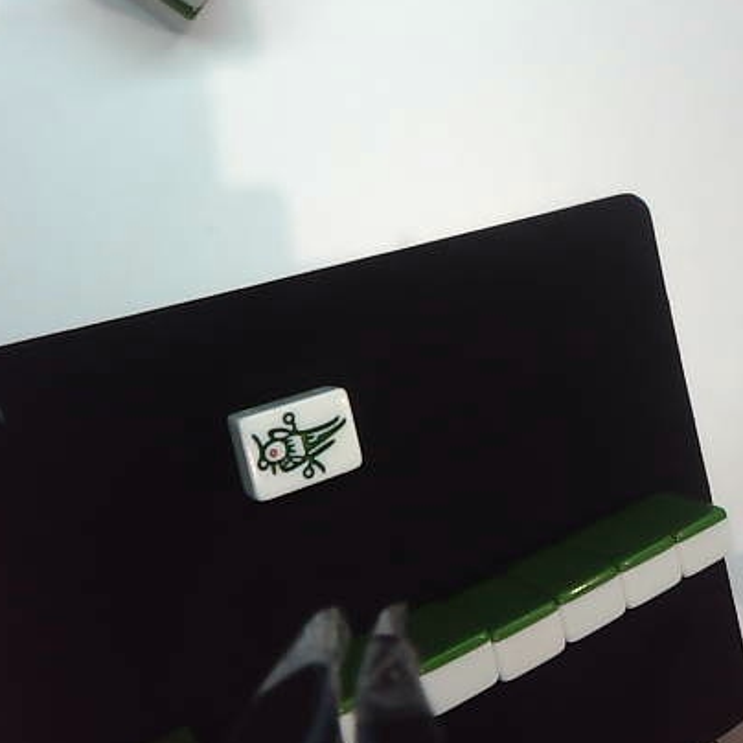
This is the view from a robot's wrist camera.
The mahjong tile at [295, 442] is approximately 4.6 centimetres in width.
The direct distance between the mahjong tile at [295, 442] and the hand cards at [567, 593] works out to 13.1 centimetres.
